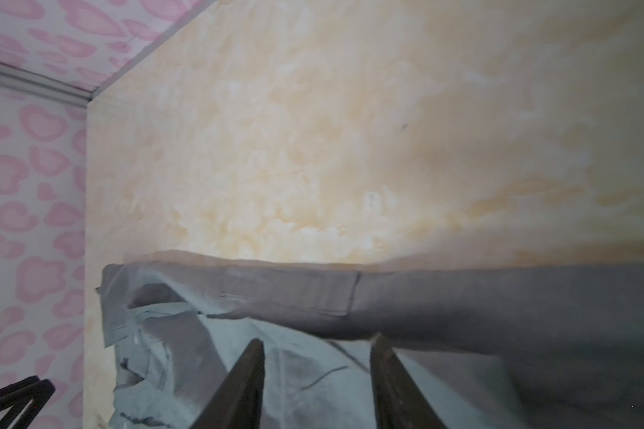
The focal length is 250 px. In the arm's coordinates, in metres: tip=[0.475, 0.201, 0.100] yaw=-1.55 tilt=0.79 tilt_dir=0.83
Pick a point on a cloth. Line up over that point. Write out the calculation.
Cloth: pixel (577, 328)
Spot straight below the gripper: (380, 303)
Gap right in the image ≈ 0.085 m
Gap up in the image ≈ 0.004 m
Image right, in the arm's axes = (cos(yaw), sin(yaw)) = (cos(-1.55), sin(-1.55)) = (0.021, -1.000)
Image up, in the arm's axes = (-sin(yaw), cos(yaw)) = (1.000, 0.021)
Move = gap right × image right + gap up × image up = 0.085 × (0.021, -1.000) + 0.004 × (1.000, 0.021) = (0.006, -0.085) m
New position = tip + move = (0.475, 0.201) + (0.006, -0.085) = (0.481, 0.116) m
Length of the move = √(0.006² + (-0.085)²) = 0.085 m
Lined up already (within 0.02 m)? 0.085 ≥ 0.02, so no
